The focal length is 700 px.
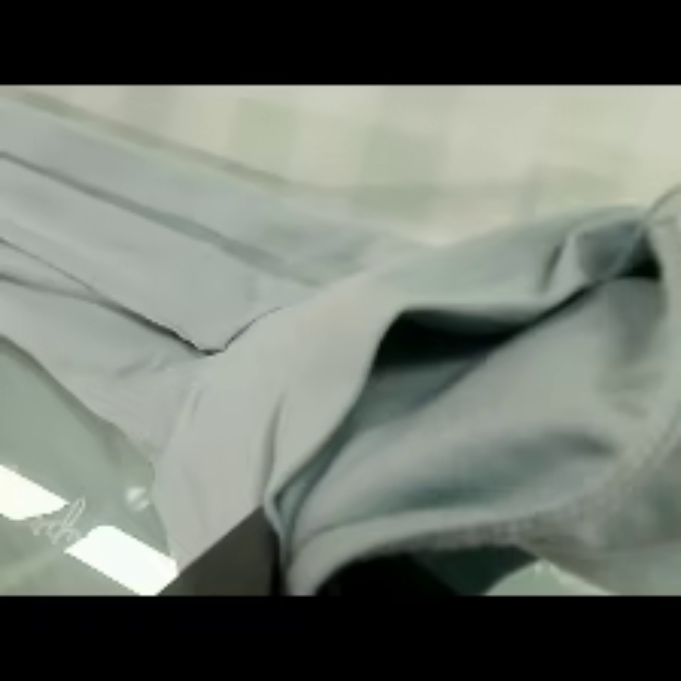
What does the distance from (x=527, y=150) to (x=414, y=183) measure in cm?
5.4

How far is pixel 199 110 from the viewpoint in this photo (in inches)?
15.34

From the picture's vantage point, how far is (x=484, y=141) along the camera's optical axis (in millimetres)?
323

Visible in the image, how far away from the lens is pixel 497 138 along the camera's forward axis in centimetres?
32.0

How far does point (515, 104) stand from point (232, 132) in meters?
0.15

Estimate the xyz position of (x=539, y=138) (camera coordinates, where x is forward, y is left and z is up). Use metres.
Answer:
(0.314, -0.110, 0.108)

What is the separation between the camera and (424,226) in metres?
0.34

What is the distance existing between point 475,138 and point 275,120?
0.352 ft

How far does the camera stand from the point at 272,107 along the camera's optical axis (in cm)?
36.9

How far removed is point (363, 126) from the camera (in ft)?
1.14

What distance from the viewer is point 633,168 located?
0.981 ft

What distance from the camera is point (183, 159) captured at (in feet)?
1.31

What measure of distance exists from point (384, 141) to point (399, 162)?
1.3 centimetres

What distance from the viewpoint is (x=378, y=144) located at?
13.68 inches

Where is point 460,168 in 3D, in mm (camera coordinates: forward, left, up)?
(331, -78, 100)

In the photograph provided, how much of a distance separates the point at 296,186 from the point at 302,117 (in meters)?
0.04

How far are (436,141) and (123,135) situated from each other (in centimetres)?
19.1

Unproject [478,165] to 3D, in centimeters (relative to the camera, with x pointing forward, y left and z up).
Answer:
(32.7, -8.6, 10.0)
